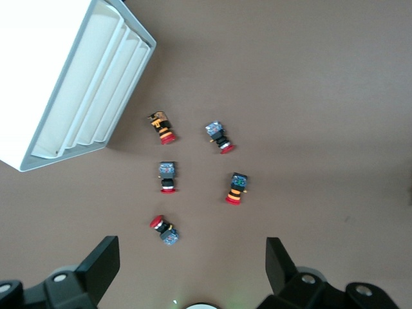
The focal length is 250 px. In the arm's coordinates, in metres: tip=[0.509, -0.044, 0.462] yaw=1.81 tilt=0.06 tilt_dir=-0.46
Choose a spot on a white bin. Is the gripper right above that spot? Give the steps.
White bin: pixel (45, 77)
Spot straight below the gripper: (211, 156)
Error right in the image ≈ -0.212 m
Error up in the image ≈ 0.149 m
Image right, in the arm's axes = (cos(yaw), sin(yaw)) = (cos(1.81), sin(1.81)) = (-0.237, 0.972)
Image up, in the arm's axes = (-sin(yaw), cos(yaw)) = (-0.972, -0.237)
Move = error right * image right + error up * image up = -0.212 * (-0.237, 0.972) + 0.149 * (-0.972, -0.237) = (-0.095, -0.241) m
Target = tip + move = (0.509, -0.044) + (-0.095, -0.241) = (0.414, -0.285) m
Length of the move = sqrt((-0.095)^2 + (-0.241)^2) = 0.259 m
Lined up (within 0.02 m)? 0.259 >= 0.02, so no
